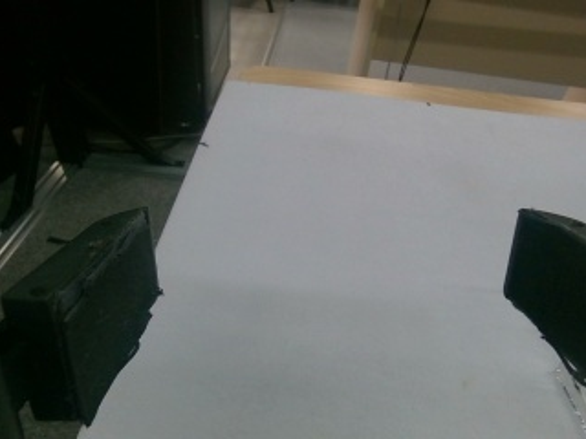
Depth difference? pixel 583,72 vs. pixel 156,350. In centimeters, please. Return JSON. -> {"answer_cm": 130}
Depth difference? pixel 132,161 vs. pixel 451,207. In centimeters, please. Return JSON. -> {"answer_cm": 117}
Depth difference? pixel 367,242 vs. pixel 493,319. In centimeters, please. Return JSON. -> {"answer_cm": 3}
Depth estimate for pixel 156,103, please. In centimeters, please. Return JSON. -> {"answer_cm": 133}
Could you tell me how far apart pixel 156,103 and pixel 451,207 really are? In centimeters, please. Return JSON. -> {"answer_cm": 126}
